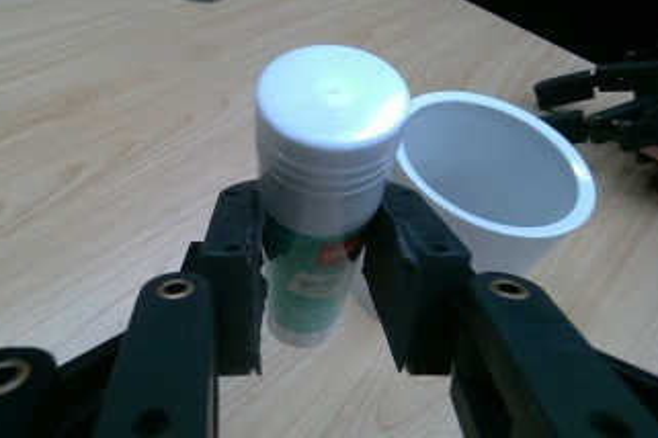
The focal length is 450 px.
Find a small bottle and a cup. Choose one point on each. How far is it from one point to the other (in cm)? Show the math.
Small bottle: at (333, 109), depth ≈ 7.5 cm
Cup: at (499, 172), depth ≈ 22.4 cm
Gap across the image ≈ 10.5 cm
Depth gap = 22.4 − 7.5 = 14.9 cm
Distance = √(gap across the image² + depth gap²) = √(10.5² + 14.9²) = 18.2 cm
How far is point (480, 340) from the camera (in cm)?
6.5
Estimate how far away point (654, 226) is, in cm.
30.5
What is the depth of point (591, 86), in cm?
35.6
